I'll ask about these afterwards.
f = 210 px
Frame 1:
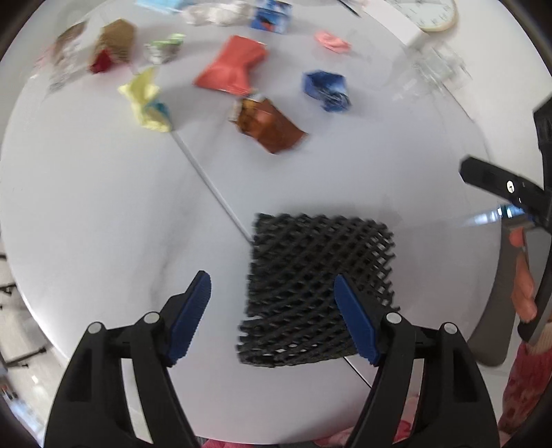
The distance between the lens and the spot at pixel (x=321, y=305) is 12.8cm.
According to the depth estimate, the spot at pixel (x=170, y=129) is 14.9cm from the camera.
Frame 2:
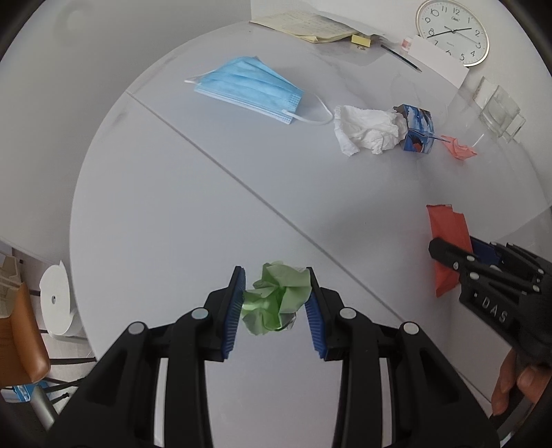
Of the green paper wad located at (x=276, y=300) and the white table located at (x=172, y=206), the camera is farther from the white table.
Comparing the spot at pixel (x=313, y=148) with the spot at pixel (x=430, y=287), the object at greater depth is the spot at pixel (x=313, y=148).
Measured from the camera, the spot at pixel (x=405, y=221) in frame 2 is 17.7cm away.
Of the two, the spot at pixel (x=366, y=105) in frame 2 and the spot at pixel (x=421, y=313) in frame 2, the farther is the spot at pixel (x=366, y=105) in frame 2.
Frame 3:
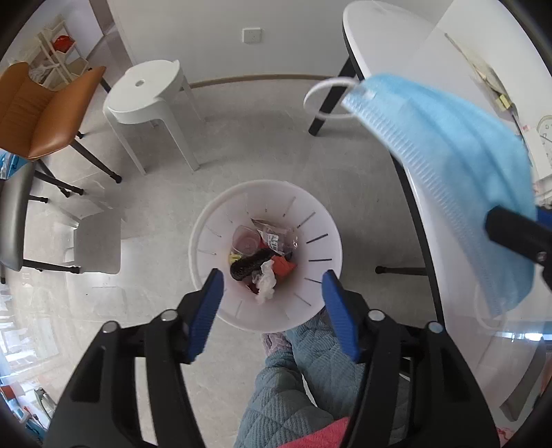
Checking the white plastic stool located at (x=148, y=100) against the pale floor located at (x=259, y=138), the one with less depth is the white plastic stool.
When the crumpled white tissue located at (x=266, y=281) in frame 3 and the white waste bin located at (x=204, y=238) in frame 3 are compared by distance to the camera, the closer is the white waste bin.
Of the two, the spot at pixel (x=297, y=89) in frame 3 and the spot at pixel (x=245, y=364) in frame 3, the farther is the spot at pixel (x=297, y=89) in frame 3.
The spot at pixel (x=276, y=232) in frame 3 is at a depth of 46.0cm.
